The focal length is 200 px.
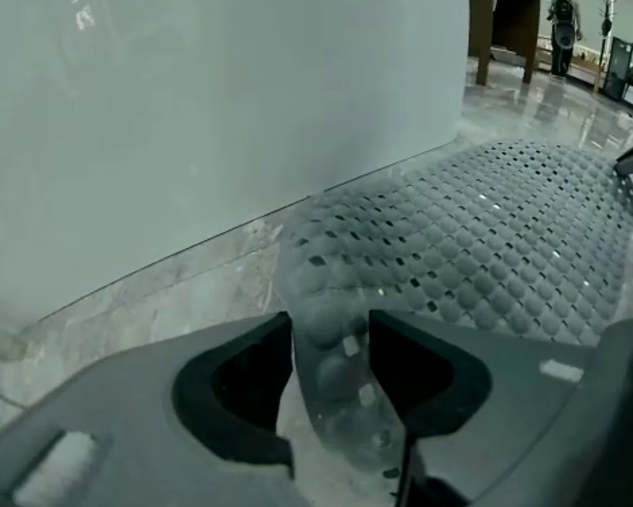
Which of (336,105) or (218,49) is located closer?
(218,49)

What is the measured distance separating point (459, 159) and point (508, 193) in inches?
4.62

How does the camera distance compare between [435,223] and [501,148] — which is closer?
[435,223]

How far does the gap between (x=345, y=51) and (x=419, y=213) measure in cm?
22.0

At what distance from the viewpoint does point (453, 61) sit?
219mm

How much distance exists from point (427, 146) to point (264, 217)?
348mm

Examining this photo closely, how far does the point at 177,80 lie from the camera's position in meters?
0.137

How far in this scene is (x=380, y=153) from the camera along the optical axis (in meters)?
0.313

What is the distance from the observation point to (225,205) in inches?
10.81

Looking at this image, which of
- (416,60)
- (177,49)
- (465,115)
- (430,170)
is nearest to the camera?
(177,49)

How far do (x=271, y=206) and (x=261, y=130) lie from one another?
0.120 m

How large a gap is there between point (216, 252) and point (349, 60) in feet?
1.062

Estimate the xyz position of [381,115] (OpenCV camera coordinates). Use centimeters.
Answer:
(10.2, -21.2, 25.9)

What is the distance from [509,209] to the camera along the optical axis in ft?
0.723

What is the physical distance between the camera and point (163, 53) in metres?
0.111

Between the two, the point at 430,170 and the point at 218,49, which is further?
the point at 430,170

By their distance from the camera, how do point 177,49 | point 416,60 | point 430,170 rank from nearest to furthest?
point 177,49 → point 416,60 → point 430,170

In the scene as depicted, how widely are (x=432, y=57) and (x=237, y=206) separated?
1.325 feet

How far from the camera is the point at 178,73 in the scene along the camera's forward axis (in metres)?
0.133

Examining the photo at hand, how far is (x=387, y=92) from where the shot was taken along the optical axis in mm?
233

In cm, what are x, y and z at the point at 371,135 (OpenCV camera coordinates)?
(8.7, -18.7, 28.1)

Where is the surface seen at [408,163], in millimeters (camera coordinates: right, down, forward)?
(174, -163, 332)

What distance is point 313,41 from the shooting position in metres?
0.153
